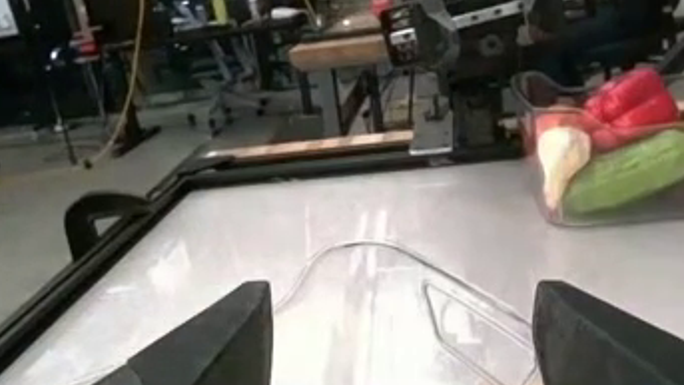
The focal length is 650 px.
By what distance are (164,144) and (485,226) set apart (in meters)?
3.986

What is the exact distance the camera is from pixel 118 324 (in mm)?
522

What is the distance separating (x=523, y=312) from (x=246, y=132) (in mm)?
3890

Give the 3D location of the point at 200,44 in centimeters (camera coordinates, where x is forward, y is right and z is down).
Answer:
(452.8, -98.9, -102.9)

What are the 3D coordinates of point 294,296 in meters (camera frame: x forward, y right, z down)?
(0.524, -0.039, 0.084)

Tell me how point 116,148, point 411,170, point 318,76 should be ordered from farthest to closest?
point 116,148, point 318,76, point 411,170

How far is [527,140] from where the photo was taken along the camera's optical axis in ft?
2.011

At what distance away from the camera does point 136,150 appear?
4318mm

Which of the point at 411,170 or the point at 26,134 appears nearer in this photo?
the point at 411,170

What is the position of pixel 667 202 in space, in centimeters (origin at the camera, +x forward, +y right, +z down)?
(54.5, 27.5, 0.9)

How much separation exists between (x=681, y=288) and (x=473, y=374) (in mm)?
172

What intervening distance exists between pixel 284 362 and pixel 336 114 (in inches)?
67.02

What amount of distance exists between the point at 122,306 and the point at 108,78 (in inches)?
161.91

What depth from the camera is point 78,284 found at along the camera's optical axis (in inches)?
23.11

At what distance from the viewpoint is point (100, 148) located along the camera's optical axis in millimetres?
4297

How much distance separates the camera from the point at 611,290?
461 mm

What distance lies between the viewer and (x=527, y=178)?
69.3cm

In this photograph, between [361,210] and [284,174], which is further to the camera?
[284,174]

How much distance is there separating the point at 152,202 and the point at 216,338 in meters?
0.672

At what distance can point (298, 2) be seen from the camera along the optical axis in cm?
433.6

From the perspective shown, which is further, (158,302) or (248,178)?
(248,178)

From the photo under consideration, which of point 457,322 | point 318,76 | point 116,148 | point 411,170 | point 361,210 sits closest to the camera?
point 457,322

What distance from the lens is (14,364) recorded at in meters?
0.484
